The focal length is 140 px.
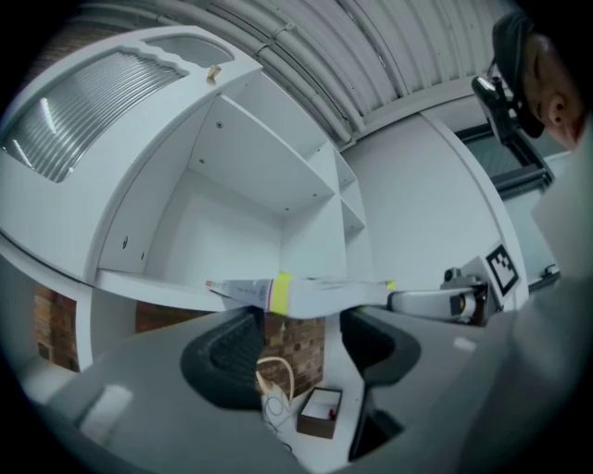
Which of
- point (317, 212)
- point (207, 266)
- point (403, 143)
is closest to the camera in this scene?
point (207, 266)

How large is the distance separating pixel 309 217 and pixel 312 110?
47.35 inches

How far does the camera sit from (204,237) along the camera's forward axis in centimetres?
33.1

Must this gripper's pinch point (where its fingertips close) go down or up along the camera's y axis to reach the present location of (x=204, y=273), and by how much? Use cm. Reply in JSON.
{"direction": "down", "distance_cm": 4.4}

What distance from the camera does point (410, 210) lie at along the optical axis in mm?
689

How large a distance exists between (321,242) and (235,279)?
27.0cm

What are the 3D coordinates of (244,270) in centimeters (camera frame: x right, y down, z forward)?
(-16.1, 10.5, 39.6)

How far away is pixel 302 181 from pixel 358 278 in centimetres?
44.6

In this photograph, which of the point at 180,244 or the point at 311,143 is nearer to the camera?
the point at 180,244

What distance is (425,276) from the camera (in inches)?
21.12

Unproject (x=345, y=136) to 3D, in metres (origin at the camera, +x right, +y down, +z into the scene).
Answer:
(0.397, -0.842, 1.008)

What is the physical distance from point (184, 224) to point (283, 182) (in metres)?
0.291

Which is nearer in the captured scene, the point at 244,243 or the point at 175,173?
the point at 175,173

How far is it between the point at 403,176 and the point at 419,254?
53.4 cm

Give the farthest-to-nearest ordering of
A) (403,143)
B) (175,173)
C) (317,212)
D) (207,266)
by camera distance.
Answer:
(403,143) → (317,212) → (207,266) → (175,173)

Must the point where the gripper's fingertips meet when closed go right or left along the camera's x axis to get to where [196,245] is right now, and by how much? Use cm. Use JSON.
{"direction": "left", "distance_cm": 26.8}

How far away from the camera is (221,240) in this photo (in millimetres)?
366

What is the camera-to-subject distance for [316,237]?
16.66 inches

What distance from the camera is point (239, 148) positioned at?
279mm

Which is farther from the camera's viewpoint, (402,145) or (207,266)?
(402,145)

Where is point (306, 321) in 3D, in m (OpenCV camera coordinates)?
(0.037, 0.399, 0.588)

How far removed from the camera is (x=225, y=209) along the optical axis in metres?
0.390

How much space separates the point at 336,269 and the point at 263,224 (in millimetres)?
289

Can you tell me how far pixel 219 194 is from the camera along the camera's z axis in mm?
382

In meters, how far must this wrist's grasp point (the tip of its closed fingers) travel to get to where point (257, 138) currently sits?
0.316

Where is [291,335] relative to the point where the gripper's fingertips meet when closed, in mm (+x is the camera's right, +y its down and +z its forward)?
(-36, 364, 401)

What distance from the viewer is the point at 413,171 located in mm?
724
